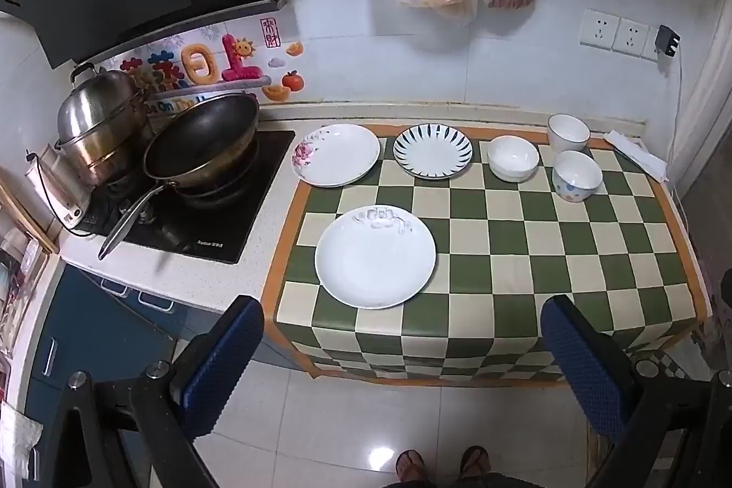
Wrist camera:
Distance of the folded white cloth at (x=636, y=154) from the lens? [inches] Roughly 27.9in.
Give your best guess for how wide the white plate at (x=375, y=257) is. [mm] Roughly 211mm.
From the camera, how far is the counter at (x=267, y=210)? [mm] Roughly 673mm.
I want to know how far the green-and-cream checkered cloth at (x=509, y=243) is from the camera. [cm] Roughly 59.4cm.
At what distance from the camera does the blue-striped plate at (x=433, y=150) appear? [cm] Roughly 76.6cm.
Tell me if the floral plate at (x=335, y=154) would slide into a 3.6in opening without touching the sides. No.
